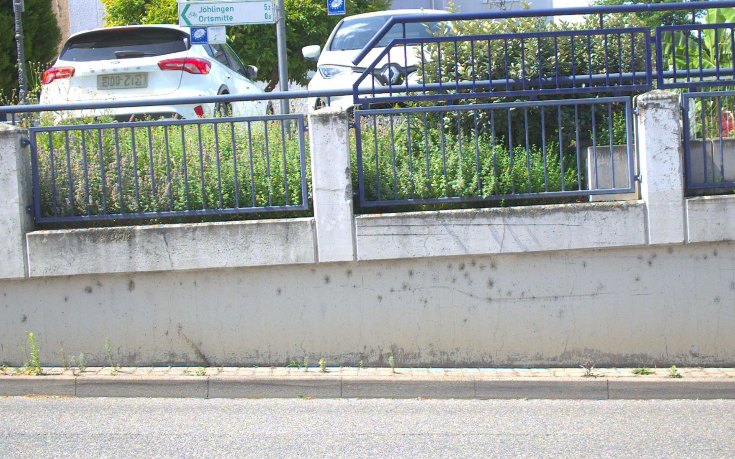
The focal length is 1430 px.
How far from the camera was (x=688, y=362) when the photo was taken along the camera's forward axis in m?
11.2

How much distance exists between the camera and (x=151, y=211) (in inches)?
452

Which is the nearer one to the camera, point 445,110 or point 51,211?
point 51,211

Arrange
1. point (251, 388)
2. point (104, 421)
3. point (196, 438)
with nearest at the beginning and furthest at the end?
point (196, 438)
point (104, 421)
point (251, 388)

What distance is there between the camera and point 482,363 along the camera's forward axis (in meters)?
11.2

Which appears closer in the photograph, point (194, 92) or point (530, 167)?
point (530, 167)

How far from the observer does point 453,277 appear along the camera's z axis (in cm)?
1120

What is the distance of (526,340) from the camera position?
36.7 feet

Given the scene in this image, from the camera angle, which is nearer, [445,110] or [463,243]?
[463,243]

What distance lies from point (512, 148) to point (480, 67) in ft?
2.70

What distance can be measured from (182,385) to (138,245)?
1.15 metres

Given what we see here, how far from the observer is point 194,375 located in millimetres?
10925

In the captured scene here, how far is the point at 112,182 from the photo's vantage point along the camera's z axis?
11.4 m

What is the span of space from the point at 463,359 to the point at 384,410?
110 centimetres

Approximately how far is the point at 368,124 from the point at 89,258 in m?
2.86

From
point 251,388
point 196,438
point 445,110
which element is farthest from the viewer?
point 445,110

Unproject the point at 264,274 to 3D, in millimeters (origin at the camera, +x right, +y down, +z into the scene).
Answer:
(-804, 350, 11179)

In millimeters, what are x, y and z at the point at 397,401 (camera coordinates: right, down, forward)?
(223, 1277, 10703)

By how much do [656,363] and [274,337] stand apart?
2.99m

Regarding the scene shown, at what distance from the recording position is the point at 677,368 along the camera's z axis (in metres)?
11.1

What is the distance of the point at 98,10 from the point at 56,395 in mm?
21949

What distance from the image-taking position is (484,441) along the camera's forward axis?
29.7ft

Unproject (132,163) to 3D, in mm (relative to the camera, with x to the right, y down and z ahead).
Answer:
(-1957, -546, 11919)
